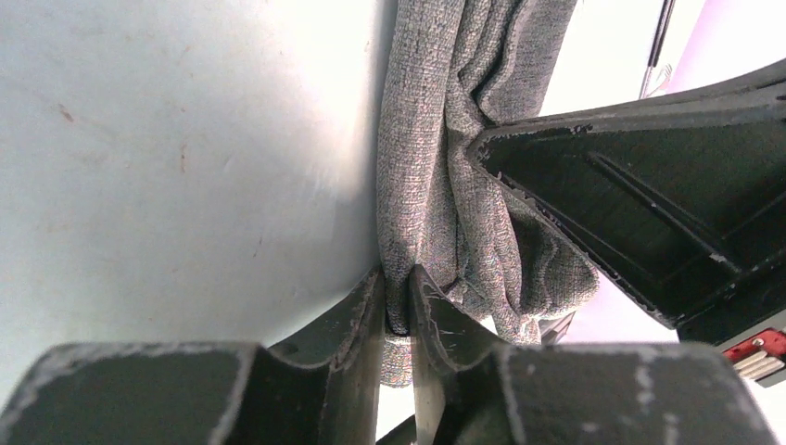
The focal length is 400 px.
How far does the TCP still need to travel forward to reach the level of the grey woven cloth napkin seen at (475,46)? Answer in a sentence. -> Only counting the approach direction, the grey woven cloth napkin seen at (475,46) is forward of the fingertip plane by 1.5 in.
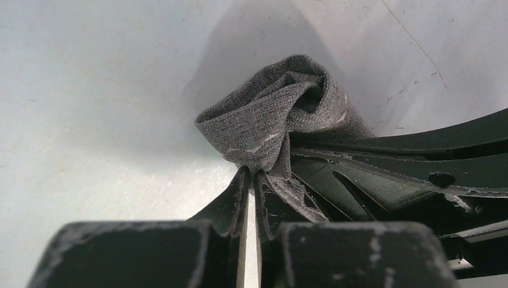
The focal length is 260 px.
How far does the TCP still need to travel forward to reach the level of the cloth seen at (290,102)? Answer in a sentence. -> Only counting the approach direction, the cloth seen at (290,102) is forward of the fingertip plane by 0.5 in.
